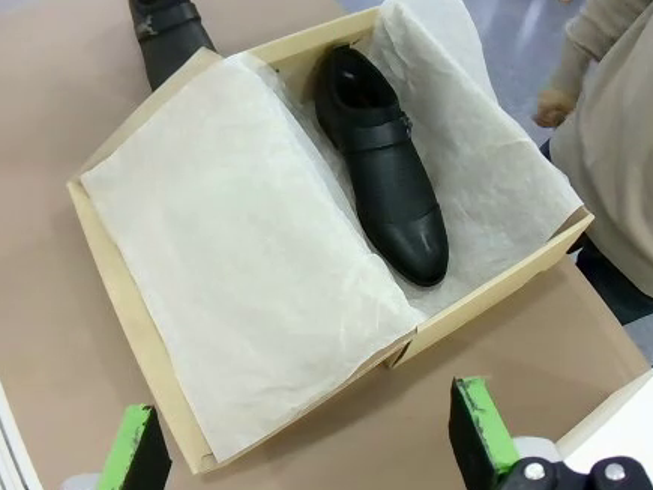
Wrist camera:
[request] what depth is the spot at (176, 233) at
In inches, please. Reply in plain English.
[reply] I'd estimate 19.6 in.
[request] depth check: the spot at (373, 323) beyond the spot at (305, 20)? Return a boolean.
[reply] false
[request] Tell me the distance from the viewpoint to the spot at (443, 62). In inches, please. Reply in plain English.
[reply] Looks like 20.0 in.
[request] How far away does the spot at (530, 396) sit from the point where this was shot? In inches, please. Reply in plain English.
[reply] Roughly 19.7 in.
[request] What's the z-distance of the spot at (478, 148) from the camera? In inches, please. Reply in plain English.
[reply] 19.3 in.
